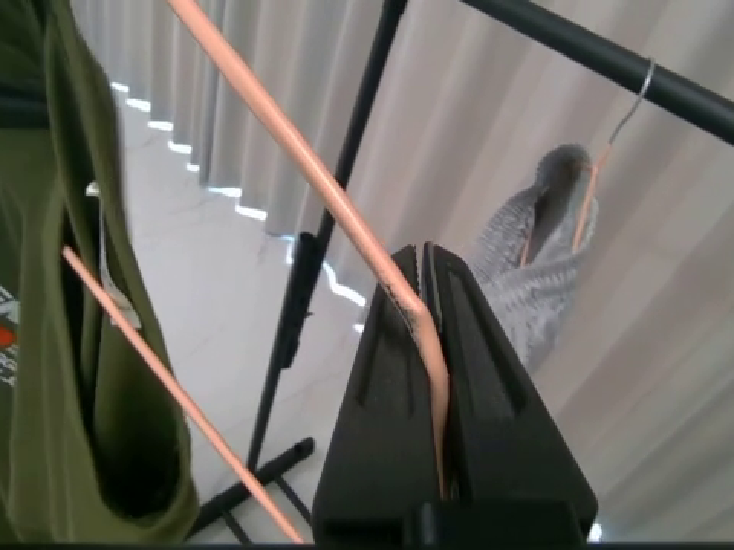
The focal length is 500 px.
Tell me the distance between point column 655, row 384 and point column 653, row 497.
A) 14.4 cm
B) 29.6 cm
B
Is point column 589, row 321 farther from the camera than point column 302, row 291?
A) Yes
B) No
A
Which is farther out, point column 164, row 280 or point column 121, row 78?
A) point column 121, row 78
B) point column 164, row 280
A
